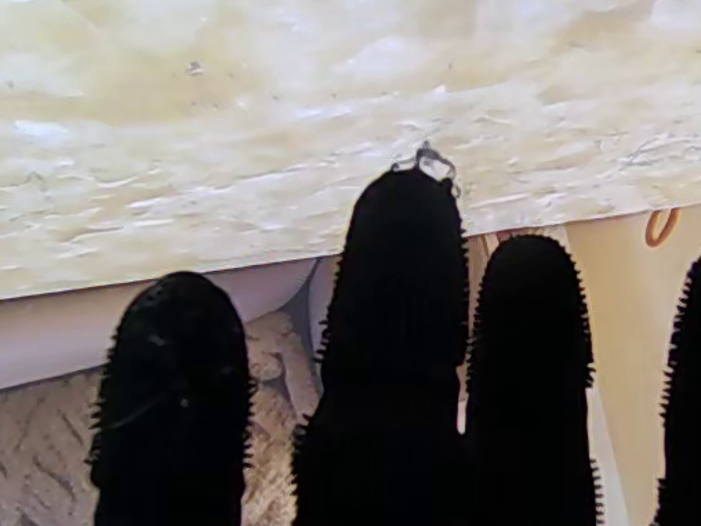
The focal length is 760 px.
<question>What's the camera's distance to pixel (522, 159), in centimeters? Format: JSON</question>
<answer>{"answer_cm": 30.4}</answer>
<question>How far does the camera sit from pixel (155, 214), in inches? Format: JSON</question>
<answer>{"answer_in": 12.5}</answer>
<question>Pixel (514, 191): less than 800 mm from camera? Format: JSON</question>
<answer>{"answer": true}</answer>
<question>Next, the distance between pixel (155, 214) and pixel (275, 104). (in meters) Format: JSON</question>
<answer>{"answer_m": 0.105}</answer>
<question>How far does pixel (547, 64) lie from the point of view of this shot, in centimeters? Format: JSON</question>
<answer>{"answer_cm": 22.0}</answer>
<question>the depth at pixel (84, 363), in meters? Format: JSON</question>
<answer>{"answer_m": 0.406}</answer>
